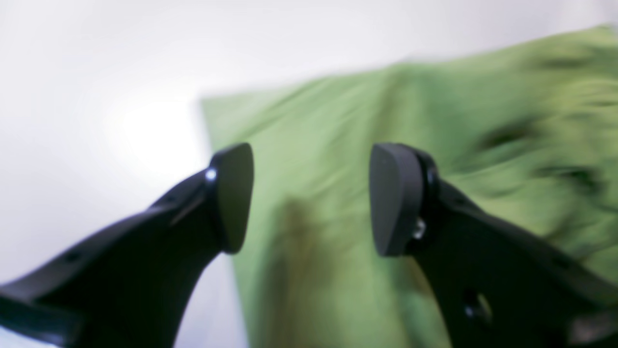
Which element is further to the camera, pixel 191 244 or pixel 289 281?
pixel 289 281

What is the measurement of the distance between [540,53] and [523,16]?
50 millimetres

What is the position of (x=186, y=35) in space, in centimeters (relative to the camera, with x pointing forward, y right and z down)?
(19.8, -9.7, -10.7)

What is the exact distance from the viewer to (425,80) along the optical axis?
7.36 inches

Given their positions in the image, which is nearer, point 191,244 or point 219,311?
point 191,244

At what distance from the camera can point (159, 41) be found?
0.638 ft

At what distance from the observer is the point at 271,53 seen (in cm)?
19.9

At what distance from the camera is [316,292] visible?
155 millimetres

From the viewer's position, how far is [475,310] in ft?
0.229

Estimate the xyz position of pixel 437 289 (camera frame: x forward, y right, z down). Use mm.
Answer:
(83, 39, 36)

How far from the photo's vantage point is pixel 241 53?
19.7cm

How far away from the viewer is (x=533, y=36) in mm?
222

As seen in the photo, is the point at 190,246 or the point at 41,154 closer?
the point at 190,246

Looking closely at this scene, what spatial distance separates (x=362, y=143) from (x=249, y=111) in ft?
0.264

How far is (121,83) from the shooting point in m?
0.183

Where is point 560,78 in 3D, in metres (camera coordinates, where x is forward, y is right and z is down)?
(0.206, 0.197, -0.079)

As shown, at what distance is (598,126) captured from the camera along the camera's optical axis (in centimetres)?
19.5

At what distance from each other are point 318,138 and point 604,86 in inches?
9.34

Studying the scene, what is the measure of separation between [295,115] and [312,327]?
13.3cm

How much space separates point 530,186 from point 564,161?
33 millimetres

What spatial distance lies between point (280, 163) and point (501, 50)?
0.198 m
